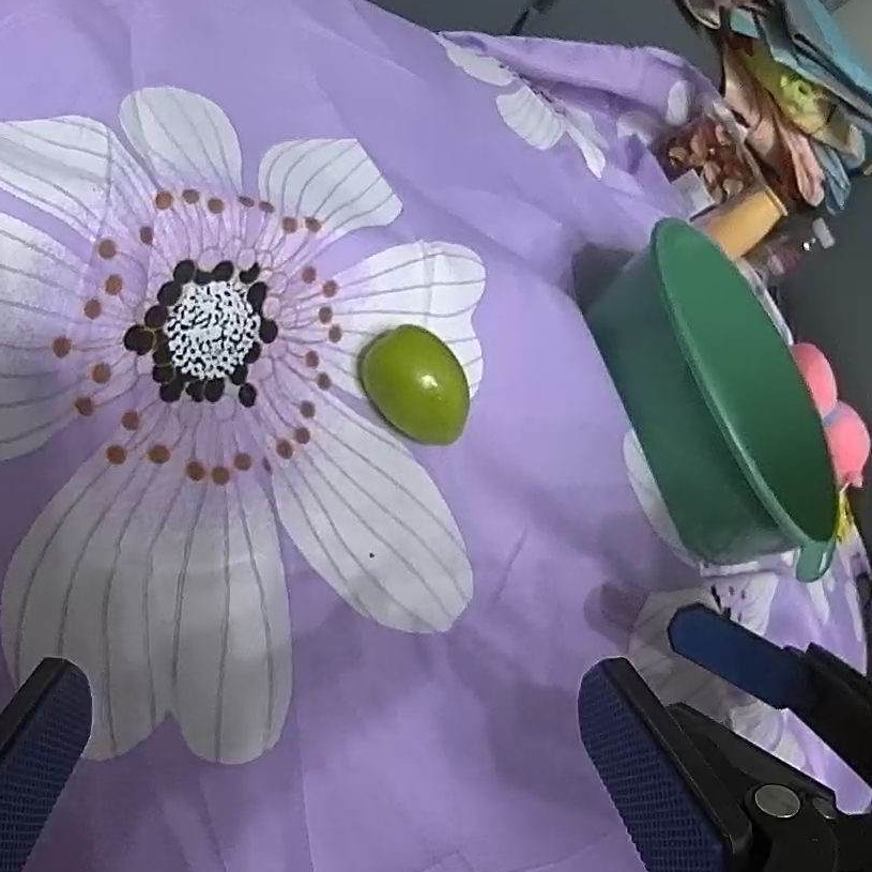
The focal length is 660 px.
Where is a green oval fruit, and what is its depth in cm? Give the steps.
Location: (416, 398)
Opposite edges: (373, 340), (462, 429)
Apparent span = √((462 − 373)² + (429 − 340)²) = 126 px
Actual span ≈ 4.5 cm
Depth = focal length × actual span ÷ apparent span = 660 × 4.5 ÷ 126 = 23.6 cm
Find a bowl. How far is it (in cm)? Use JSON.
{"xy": [719, 412], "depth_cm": 24.5}
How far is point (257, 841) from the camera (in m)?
0.145
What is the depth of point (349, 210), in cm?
23.5
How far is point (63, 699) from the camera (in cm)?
9.9
